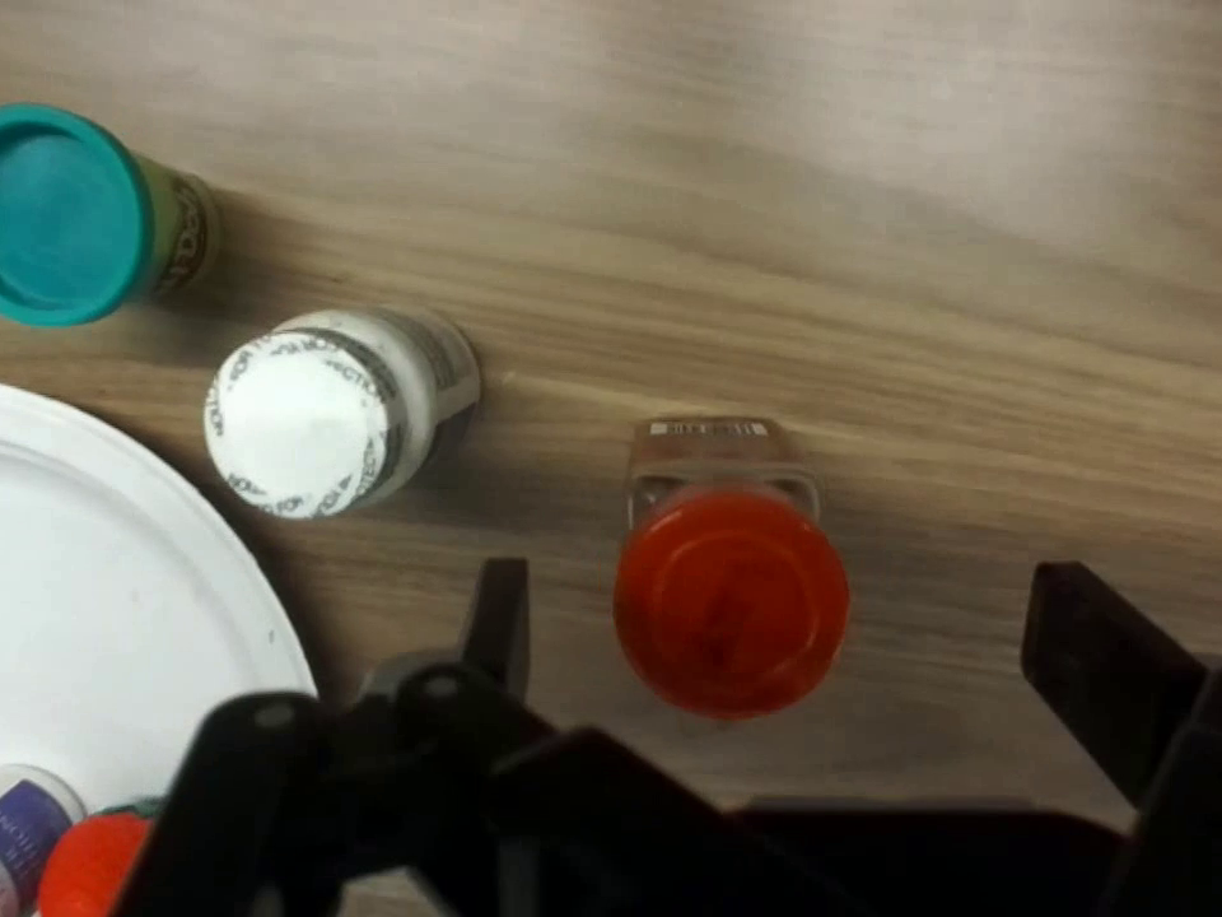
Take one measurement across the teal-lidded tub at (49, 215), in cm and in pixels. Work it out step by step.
Actual size ≈ 5.1 cm
Opposite edges: (15, 322), (115, 137)
Size in the image = √((115 - 15)² + (322 - 137)²) = 210 px
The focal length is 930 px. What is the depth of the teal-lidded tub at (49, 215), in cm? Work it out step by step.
Distance from the camera = focal length · actual size / size in the image = 930 · 5.1 / 210 = 22.6 cm
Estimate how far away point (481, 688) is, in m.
0.114
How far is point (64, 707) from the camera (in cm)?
30.3
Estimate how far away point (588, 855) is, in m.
0.083
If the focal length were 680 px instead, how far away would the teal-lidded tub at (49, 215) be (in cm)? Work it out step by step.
Distance from the camera = focal length · actual size / size in the image = 680 · 5.1 / 210 = 16.5 cm
